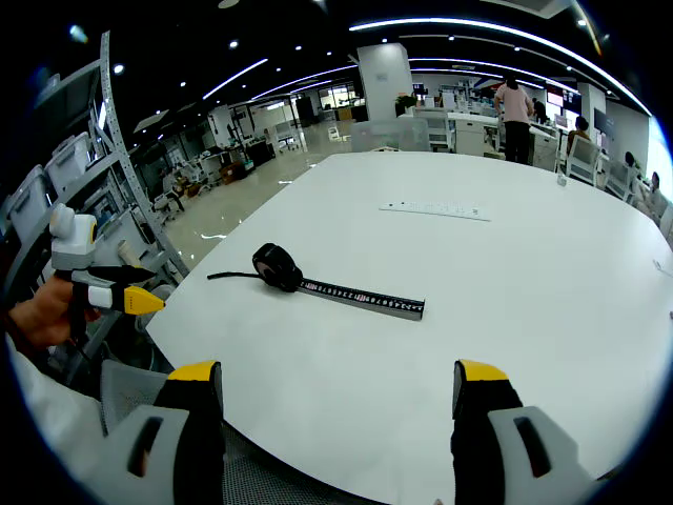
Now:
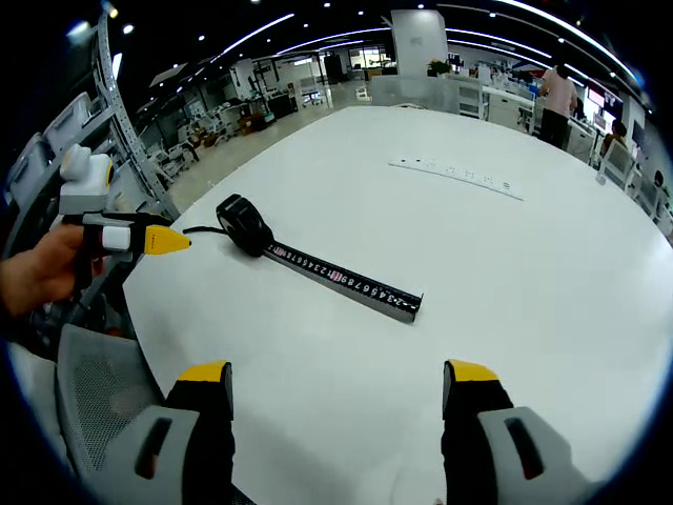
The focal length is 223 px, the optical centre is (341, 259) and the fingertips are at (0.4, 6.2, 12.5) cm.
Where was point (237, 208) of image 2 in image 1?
[274, 255]
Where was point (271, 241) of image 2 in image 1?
[302, 279]
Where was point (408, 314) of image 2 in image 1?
[417, 314]
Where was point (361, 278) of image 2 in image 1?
[380, 296]
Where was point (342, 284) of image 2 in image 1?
[366, 302]
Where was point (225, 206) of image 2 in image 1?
[263, 253]
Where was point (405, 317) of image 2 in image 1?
[415, 316]
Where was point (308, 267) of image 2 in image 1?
[338, 295]
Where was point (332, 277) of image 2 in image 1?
[358, 299]
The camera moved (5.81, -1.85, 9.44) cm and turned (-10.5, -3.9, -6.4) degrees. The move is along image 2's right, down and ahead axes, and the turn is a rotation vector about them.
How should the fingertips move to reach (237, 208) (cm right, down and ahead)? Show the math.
Same point in image 1: (274, 255)
Lens distortion: too large to triangulate
Depth ≈ 28.0 cm
Right of the camera ≈ -14.4 cm
Down from the camera ≈ -7.0 cm
From the fingertips = (right, down, depth) − fingertips = (-14.4, -7.0, 28.0) − (0.4, 6.2, 12.5) = (-14.8, -13.2, 15.5) cm
Would closing now pinch that exact spot? no
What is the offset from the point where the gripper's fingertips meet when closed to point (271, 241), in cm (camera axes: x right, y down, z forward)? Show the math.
Same point in image 1: (302, 279)
Lens distortion: small
Corrected for the turn = (302, 279) rotated by (10.5, 3.9, 6.4) degrees = (318, 234)
Shift in x = 318 − 271 = 47 px
Pixels from centre = 318 − 341 = -23 px
Depth = (focal length × move right − pixels from centre × move ahead) / shift = (223 × 5.81 − (-23) × 9.44) / 47 = (1295.63 − (-217.12)) / 47 = 1512.75 / 47 = 32.2 cm
Right of the camera ≈ -10.4 cm
Down from the camera ≈ -2.7 cm
From the fingertips = (right, down, depth) − fingertips = (-10.4, -2.7, 32.2) − (0.4, 6.2, 12.5) = (-10.8, -8.9, 19.7) cm
Would closing now pinch that exact spot? no
